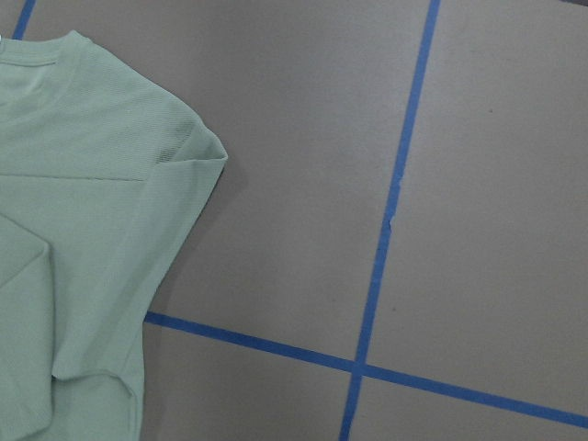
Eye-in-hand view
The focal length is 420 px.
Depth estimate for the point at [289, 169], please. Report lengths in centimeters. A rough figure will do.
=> The depth is 40 centimeters.
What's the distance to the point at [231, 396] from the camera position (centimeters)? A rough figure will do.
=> 37 centimeters, roughly.
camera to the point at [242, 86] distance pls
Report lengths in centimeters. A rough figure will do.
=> Roughly 42 centimeters from the viewpoint.
